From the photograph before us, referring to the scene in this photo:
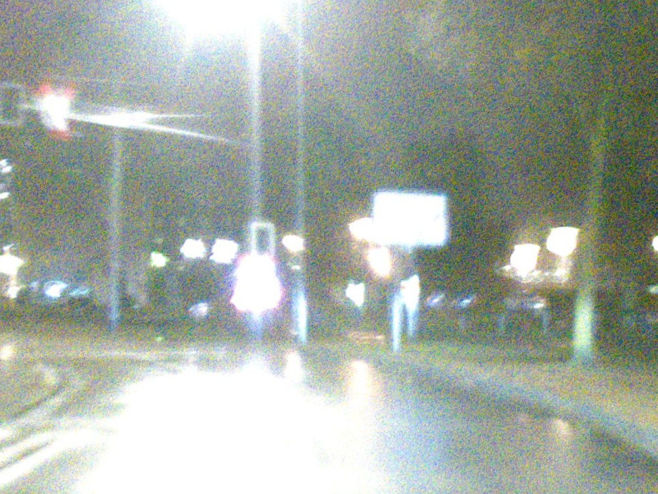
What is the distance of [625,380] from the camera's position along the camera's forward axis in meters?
17.5

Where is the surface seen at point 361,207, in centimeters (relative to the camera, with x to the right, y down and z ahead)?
(73, -83, 2423)

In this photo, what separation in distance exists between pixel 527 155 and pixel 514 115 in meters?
3.25

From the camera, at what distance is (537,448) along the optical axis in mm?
10386

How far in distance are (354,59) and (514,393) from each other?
1039 cm

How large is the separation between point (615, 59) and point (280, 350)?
11560 mm

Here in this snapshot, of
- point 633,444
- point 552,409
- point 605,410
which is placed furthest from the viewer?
point 552,409

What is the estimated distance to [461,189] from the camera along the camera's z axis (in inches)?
971

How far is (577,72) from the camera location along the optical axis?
20151 mm

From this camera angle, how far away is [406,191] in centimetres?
2448

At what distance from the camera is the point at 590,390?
50.7ft

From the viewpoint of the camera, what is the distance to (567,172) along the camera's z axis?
21.9 meters

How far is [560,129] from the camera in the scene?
20970mm

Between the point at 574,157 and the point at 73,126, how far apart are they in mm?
13487

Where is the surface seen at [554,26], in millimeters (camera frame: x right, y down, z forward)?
(3673, -3406, 17634)

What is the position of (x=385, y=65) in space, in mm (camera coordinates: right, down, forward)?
(1249, -3818, 24237)

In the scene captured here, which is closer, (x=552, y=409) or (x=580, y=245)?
(x=552, y=409)

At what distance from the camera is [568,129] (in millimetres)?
20884

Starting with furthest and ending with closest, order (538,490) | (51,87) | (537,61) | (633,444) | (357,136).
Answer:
(51,87) > (357,136) > (537,61) > (633,444) > (538,490)

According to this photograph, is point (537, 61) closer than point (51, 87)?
Yes

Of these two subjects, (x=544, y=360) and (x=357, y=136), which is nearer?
(x=544, y=360)

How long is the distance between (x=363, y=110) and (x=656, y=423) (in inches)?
564

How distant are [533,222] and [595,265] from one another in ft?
16.5
